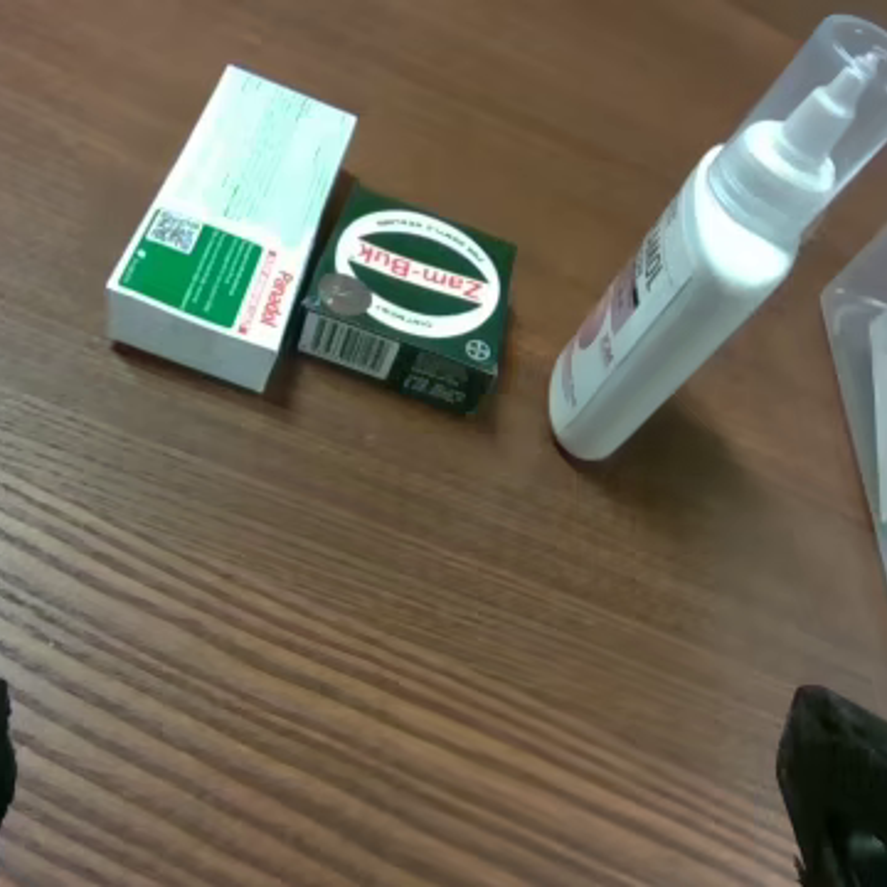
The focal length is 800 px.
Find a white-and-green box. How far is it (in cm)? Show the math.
Pixel: (210, 272)
Opposite edges: (157, 197), (310, 253)
Size in the image = √((310 - 157)² + (253 - 197)²) = 163 px
True size ≈ 4.9 cm
Depth = focal length · true size / size in the image = 800 · 4.9 / 163 = 24.0 cm
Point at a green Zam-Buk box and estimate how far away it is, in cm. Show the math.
Pixel: (407, 294)
Opposite edges: (319, 266), (504, 336)
Size in the image = √((504 - 319)² + (336 - 266)²) = 198 px
True size ≈ 6.3 cm
Depth = focal length · true size / size in the image = 800 · 6.3 / 198 = 25.5 cm
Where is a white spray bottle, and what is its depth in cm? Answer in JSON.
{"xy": [851, 89], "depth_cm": 17.9}
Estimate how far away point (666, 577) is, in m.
0.26
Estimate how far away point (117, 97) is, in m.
0.30
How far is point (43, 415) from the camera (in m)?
0.23
